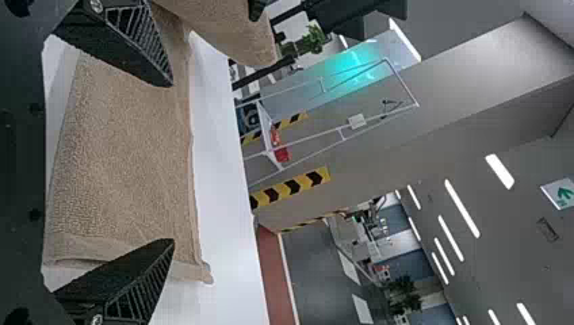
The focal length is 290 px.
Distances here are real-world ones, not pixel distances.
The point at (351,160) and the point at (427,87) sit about 0.83 m from each other.
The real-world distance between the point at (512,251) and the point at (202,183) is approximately 5.45 m.
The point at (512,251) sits 4.40 m from the camera.
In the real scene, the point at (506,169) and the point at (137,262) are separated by 4.38 m, point to point.
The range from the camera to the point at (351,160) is 2.28 m.
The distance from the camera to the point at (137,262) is 0.15 m.
